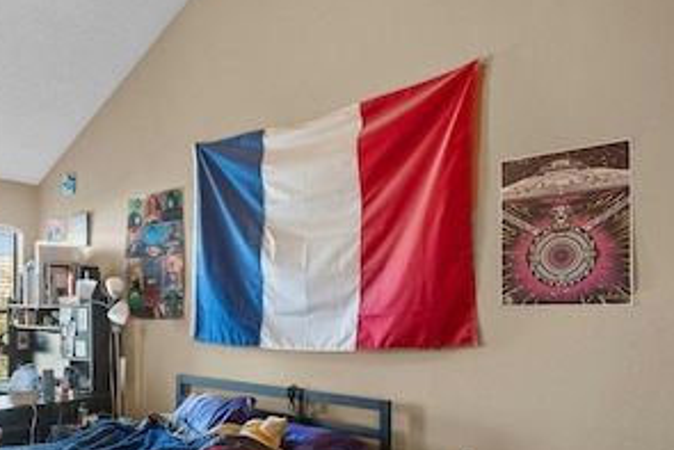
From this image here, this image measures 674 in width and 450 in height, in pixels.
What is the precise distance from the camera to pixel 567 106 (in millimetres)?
2408

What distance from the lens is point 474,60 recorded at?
2603 millimetres

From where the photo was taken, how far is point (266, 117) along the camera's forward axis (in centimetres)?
316

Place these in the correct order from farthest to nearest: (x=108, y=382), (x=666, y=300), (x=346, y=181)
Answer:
(x=108, y=382)
(x=346, y=181)
(x=666, y=300)

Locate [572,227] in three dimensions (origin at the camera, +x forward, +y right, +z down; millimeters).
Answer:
(2339, 818, 37)

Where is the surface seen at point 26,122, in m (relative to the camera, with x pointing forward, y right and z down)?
(3.83, -2.20, -0.72)

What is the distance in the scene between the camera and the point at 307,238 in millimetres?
2915

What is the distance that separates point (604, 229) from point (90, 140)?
3.35m

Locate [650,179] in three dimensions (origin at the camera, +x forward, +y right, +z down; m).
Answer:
(2.25, 1.01, -0.12)

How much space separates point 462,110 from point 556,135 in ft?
1.19

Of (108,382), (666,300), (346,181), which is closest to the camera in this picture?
(666,300)

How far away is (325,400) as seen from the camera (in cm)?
277

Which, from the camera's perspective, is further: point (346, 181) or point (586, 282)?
point (346, 181)

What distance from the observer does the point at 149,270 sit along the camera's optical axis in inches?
140

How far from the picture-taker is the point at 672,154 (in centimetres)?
222

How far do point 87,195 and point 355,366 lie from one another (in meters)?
2.52

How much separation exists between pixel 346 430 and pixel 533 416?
0.82 meters

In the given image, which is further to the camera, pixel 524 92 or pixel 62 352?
pixel 62 352

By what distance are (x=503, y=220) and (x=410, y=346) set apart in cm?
63

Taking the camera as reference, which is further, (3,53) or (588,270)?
(3,53)

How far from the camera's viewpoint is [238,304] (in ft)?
10.1

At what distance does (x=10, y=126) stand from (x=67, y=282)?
1.17m

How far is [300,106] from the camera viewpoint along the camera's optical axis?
10.0 feet
